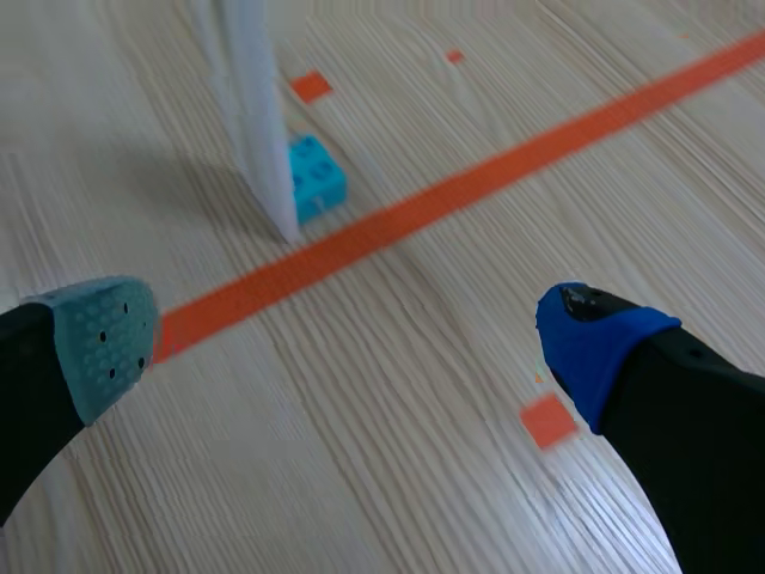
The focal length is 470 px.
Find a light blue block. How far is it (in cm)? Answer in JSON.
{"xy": [317, 176], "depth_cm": 22.4}
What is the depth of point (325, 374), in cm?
20.0
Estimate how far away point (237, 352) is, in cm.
20.2
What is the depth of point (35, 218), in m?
0.222
